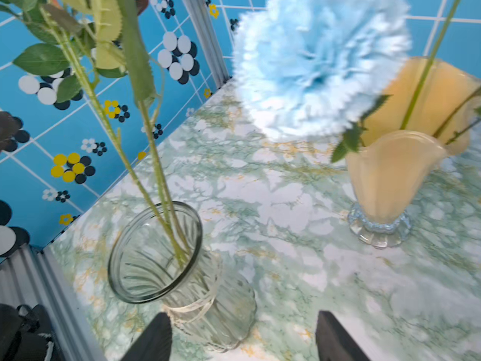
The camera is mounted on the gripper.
- My fingers vs the yellow vase at (389, 168): how far apart, left to right?
- right by 15.2cm
- Camera distance of the thick green stem at (422, 79)?
- 28.0cm
- Along the hand's up/down axis, how far is the thick green stem at (422, 79) from the gripper's pointing line?
- up by 5.5cm
- What is the depth gap between the gripper fingertips and the yellow vase at (389, 168), along the approach direction only?
- 17.5cm
